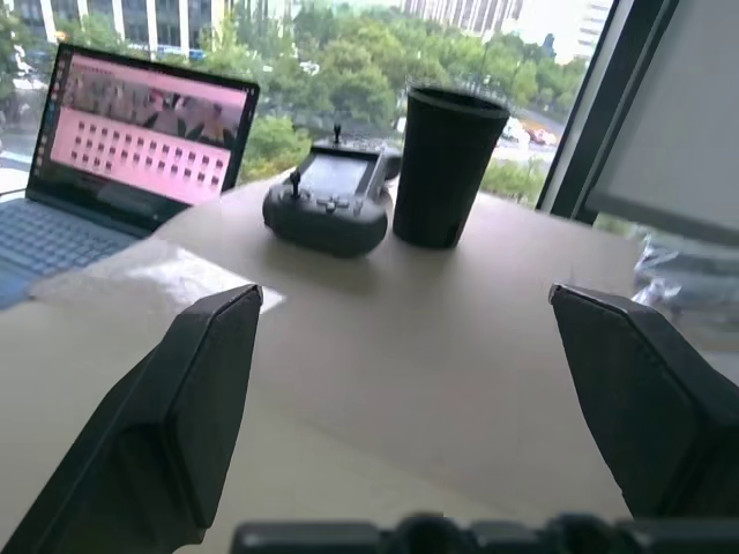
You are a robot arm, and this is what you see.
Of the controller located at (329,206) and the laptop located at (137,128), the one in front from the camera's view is the controller.
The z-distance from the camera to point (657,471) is 2.7 inches.
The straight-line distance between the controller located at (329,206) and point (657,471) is 13.4 inches.
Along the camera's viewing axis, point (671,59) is 28.6 inches out.
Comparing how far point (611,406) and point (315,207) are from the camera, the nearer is point (611,406).
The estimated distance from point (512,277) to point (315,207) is 7.6 inches.
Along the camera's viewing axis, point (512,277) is 16.8 inches out.
